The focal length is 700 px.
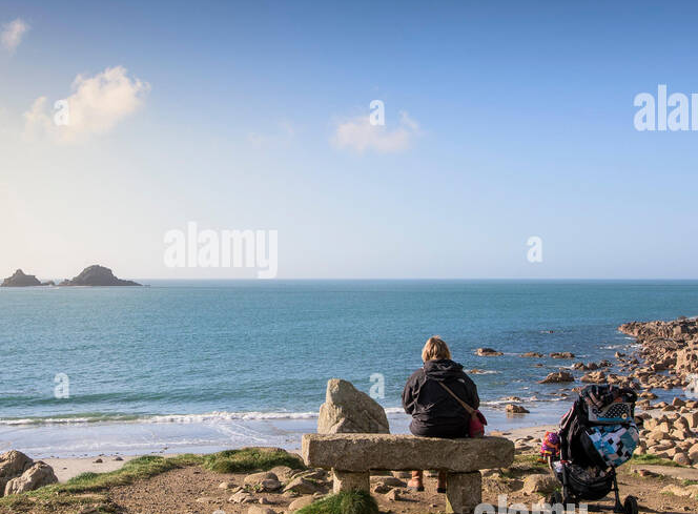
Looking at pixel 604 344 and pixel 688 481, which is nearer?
pixel 688 481

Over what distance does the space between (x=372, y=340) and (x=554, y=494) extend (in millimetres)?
66670

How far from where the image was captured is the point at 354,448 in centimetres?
946

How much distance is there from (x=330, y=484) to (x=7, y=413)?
2829 centimetres

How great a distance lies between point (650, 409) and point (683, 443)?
44.4ft

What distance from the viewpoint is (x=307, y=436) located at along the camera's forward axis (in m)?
9.92

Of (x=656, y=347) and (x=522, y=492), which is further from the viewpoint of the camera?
(x=656, y=347)

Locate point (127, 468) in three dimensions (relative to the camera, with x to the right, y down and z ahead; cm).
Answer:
(-422, 405, 1272)

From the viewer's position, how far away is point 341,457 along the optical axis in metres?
9.52

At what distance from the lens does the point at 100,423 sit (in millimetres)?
31043

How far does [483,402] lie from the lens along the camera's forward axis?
38.2 metres

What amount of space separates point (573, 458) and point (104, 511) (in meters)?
6.39

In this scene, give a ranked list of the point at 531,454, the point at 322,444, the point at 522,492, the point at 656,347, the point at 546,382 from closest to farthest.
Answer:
1. the point at 322,444
2. the point at 522,492
3. the point at 531,454
4. the point at 546,382
5. the point at 656,347

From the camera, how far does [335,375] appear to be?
50985 mm

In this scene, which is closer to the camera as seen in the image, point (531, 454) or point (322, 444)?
point (322, 444)

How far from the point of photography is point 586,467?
9.43m

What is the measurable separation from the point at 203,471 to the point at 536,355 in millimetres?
50877

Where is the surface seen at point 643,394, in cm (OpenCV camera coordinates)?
(1468, 717, 3891)

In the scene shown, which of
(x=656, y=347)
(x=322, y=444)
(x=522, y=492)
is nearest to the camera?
(x=322, y=444)

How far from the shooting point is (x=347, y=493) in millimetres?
9640

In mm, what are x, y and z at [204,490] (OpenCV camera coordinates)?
(-2461, 3982, 11517)

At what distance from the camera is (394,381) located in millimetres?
49195

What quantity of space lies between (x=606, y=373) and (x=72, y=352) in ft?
138
